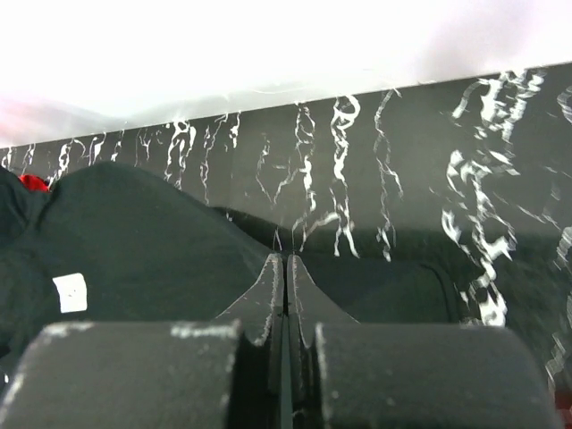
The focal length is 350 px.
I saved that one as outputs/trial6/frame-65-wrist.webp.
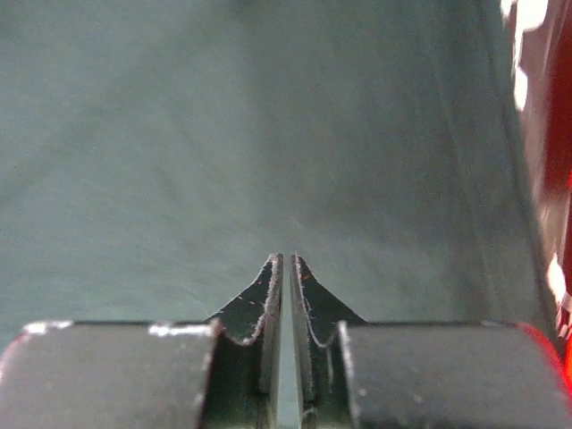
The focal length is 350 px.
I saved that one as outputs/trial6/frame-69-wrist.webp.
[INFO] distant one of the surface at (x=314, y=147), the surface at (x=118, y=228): The surface at (x=118, y=228)
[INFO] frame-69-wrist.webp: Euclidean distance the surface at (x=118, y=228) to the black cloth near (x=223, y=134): 0.09 m
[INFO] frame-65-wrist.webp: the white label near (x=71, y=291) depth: 0.47 m
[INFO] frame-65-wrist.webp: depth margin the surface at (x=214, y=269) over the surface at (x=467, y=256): 0.10 m
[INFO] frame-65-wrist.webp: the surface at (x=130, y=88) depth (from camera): 0.38 m
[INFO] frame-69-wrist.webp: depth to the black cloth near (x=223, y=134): 0.17 m
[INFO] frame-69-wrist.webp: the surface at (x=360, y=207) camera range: 0.17 m
